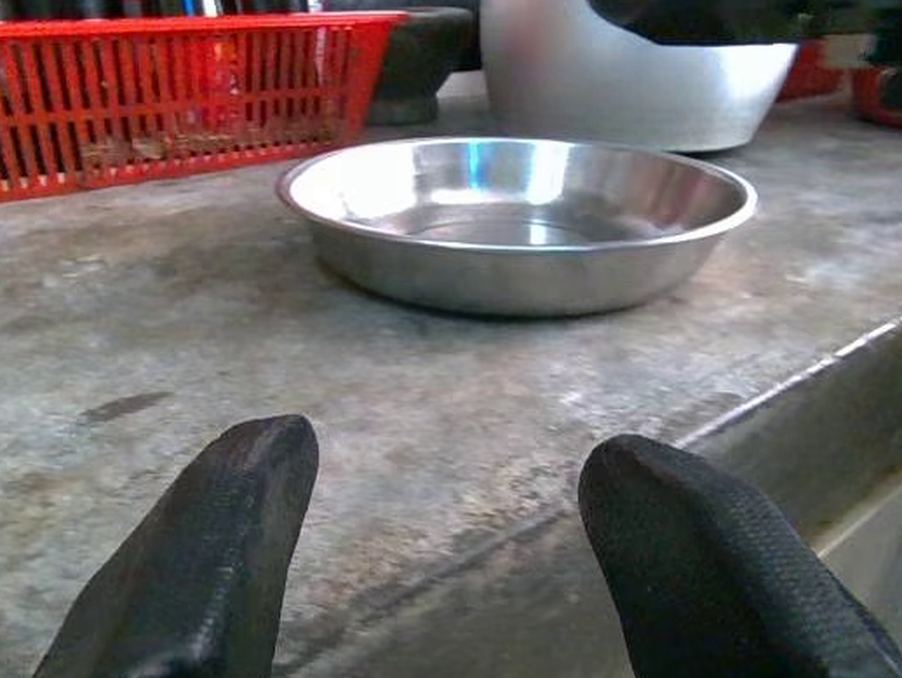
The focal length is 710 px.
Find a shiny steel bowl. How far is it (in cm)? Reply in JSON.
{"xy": [484, 225], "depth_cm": 30.5}
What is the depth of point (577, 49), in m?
0.43
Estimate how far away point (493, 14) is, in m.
0.46
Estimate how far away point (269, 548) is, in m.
0.08
